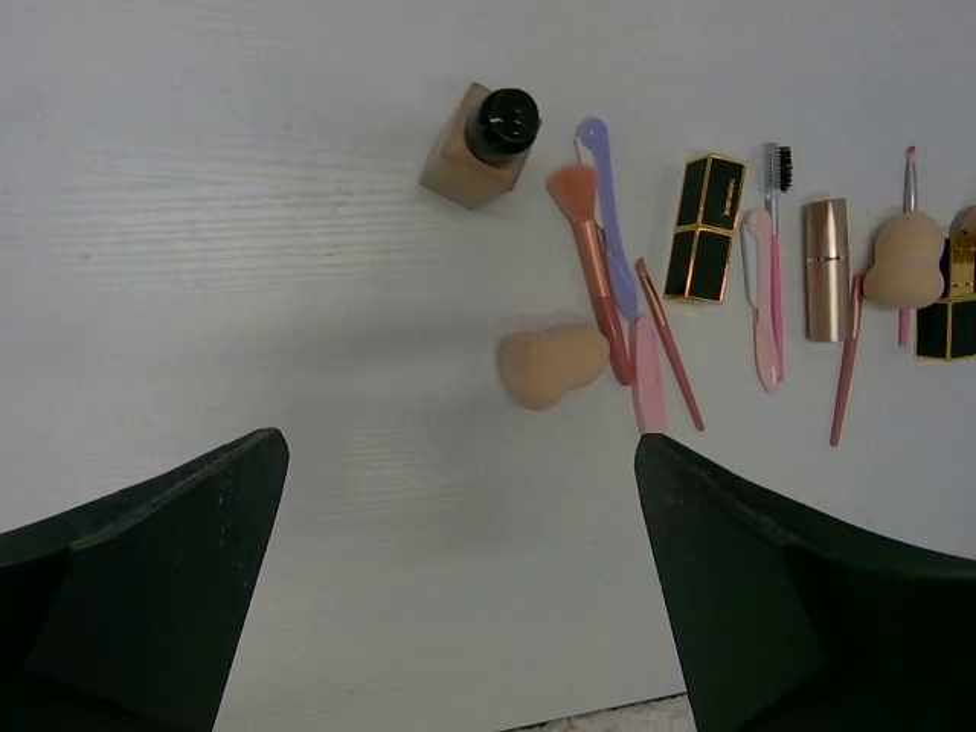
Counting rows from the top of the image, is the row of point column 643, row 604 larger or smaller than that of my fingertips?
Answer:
larger
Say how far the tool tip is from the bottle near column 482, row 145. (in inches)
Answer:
4.5 inches
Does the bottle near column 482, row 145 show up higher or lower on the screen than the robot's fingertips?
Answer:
higher
